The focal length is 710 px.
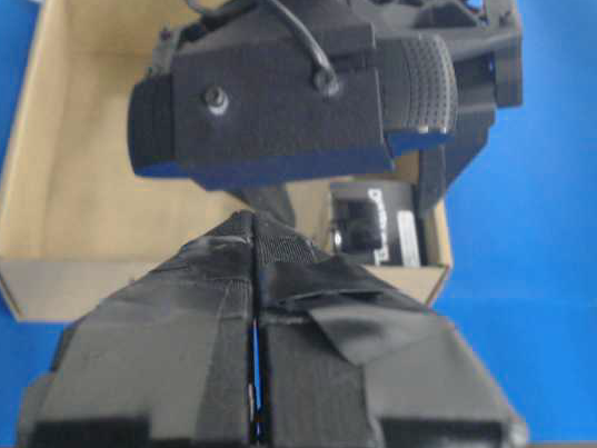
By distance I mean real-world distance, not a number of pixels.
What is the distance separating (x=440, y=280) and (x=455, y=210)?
9.8 centimetres

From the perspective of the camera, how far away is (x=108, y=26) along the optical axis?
1.475ft

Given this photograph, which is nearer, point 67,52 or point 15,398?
point 15,398

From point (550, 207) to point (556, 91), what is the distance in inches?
3.86

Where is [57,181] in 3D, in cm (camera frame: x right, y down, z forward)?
(-14.3, -2.5, 41.2)

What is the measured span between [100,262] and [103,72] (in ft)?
0.615

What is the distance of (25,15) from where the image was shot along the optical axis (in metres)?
0.470

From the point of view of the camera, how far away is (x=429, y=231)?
0.360 metres

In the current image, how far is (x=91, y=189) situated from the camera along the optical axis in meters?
0.412

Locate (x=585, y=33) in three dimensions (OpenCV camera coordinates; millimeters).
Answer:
(211, -140, 524)

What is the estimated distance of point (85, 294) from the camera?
1.132 ft

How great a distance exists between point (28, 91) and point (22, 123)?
0.020 metres

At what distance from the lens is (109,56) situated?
46.8cm

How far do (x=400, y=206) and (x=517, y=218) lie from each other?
0.351 ft

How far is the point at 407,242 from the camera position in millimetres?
360

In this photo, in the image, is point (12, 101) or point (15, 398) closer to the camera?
point (15, 398)

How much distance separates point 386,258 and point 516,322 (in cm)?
9.9

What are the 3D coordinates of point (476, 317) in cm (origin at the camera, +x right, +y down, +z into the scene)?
(9.9, 5.2, 40.1)

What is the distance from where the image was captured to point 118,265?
1.054 feet

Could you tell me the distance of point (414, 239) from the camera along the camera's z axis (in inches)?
14.27
